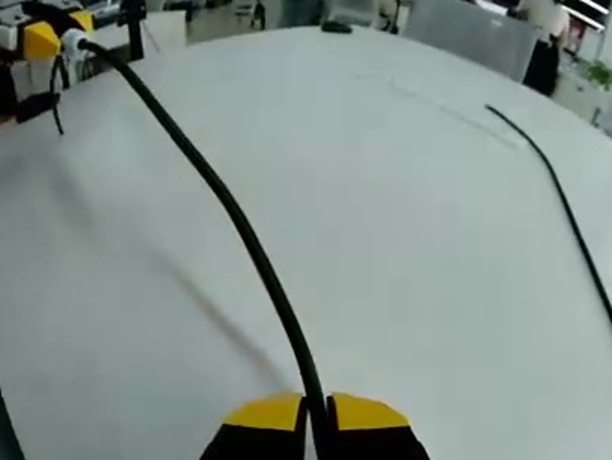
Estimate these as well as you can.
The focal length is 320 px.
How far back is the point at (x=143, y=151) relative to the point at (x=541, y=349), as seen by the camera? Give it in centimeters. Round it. 13
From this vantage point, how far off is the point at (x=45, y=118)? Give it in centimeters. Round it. 38
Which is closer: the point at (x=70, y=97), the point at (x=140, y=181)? point at (x=140, y=181)
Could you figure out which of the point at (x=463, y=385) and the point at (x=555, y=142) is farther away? point at (x=555, y=142)
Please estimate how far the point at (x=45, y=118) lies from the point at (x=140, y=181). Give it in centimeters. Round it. 35
